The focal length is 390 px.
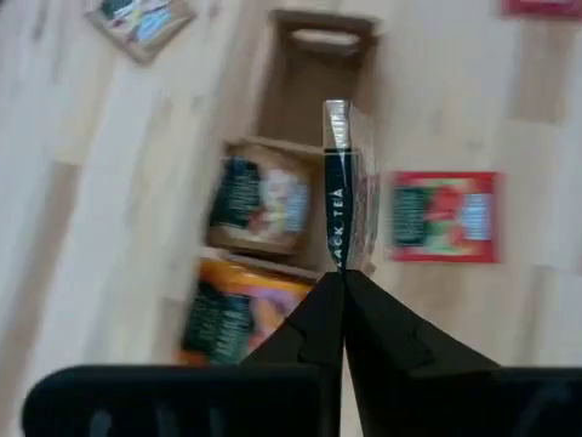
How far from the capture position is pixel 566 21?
0.28m

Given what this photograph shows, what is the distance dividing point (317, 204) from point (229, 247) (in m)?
0.08

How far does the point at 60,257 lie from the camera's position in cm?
32.3

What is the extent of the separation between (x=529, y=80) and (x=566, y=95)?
0.091 ft

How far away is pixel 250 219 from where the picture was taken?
24.3cm

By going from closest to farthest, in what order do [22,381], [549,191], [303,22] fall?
[303,22]
[549,191]
[22,381]

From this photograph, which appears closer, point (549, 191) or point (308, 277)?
point (308, 277)

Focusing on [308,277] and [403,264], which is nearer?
[308,277]

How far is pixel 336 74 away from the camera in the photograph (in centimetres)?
29.1

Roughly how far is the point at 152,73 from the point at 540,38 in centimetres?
30.1

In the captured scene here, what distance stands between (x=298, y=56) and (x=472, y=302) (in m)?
0.21

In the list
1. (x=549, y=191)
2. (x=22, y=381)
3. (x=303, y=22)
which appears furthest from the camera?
(x=22, y=381)

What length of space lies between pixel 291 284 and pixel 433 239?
0.11 m

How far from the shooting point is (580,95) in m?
0.27

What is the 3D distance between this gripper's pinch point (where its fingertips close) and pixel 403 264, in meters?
0.18

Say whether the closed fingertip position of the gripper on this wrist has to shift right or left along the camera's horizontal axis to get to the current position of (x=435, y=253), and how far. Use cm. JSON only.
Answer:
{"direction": "right", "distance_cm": 8.7}

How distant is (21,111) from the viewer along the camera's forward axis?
34.4 cm

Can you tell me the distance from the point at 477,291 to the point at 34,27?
423 mm

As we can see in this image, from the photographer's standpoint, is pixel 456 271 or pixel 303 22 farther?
pixel 456 271

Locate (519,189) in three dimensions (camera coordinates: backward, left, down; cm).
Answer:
(-26.9, -16.2, -2.0)

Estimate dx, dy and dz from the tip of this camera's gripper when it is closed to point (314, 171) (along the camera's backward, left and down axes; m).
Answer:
(-0.162, -0.001, -0.052)

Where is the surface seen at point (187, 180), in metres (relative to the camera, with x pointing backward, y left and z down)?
(-0.312, 0.081, -0.030)

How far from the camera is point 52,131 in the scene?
1.104ft

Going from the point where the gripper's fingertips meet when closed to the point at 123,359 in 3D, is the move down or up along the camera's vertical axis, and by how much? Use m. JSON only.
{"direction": "down", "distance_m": 0.088}

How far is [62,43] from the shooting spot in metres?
0.34

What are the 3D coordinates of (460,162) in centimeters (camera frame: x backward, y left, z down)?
(-27.9, -12.3, -4.1)

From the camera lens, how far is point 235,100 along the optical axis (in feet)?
1.03
